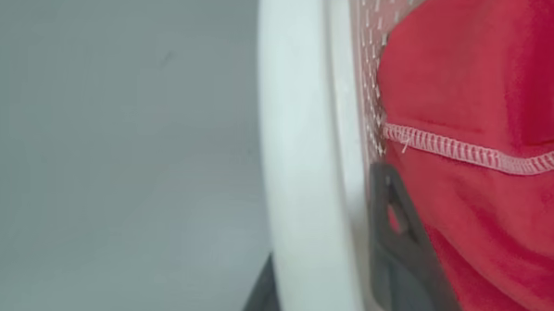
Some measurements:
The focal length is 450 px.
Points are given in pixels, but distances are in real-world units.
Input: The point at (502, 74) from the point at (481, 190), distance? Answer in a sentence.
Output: They're about 1.6 inches apart.
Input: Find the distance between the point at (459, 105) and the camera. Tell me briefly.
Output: 5.7 inches.
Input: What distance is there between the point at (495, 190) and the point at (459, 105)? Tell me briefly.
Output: Best guess: 1.2 inches.
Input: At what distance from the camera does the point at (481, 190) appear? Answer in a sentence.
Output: That's 5.7 inches.
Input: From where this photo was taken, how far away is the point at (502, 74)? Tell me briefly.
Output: Around 5.5 inches.
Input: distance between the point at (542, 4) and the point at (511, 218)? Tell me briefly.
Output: Around 2.9 inches, point to point.
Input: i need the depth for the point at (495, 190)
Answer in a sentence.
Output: It's about 5.7 inches away.
